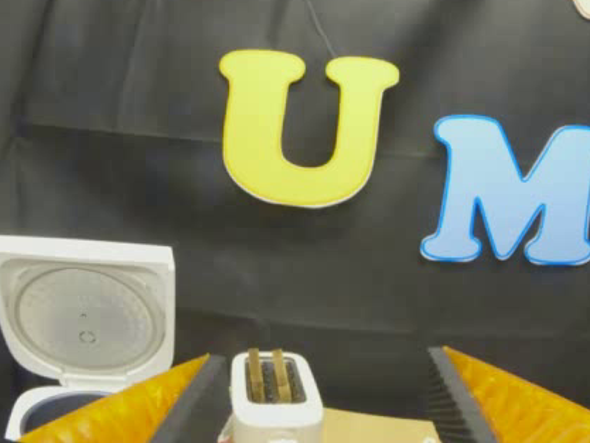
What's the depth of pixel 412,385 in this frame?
885 millimetres

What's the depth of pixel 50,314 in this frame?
549 millimetres

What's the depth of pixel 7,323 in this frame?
527 millimetres

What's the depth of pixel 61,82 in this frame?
944 millimetres

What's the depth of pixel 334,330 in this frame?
899 millimetres

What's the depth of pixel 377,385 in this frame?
901 millimetres

